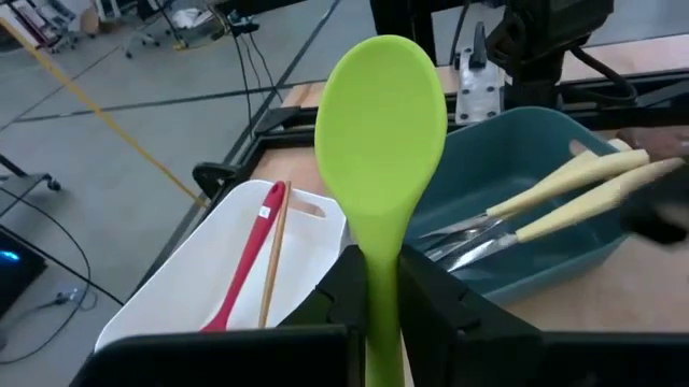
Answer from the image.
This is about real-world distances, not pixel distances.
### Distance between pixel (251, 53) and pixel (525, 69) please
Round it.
325 centimetres.

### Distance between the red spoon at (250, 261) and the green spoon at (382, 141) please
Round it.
24 centimetres.

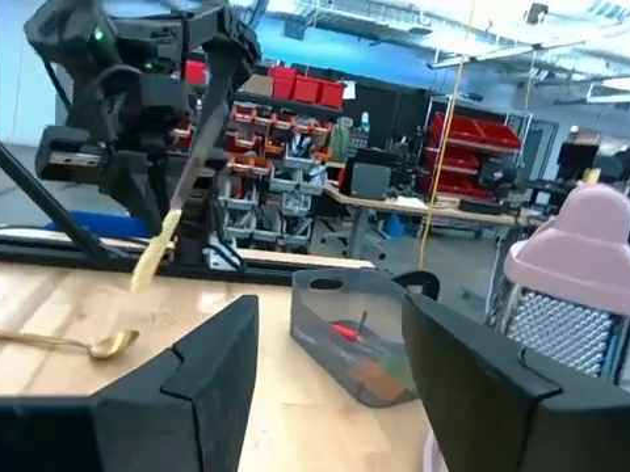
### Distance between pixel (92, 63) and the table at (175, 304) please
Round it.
33 centimetres.

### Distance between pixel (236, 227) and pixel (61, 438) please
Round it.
237 centimetres.

